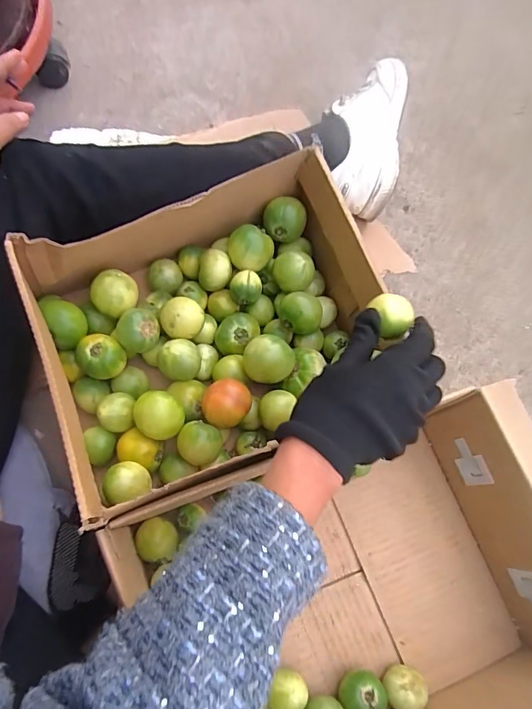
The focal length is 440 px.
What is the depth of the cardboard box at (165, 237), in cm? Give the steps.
Opposite edges: (45, 381), (382, 280)
Physical span: about 34.7 cm
Span in pixels = sqrt((382 - 45)^2 + (381 - 280)^2) = 352 px
Depth = focal length * physical span / span in pixels = 440 * 34.7 / 352 = 43.4 cm
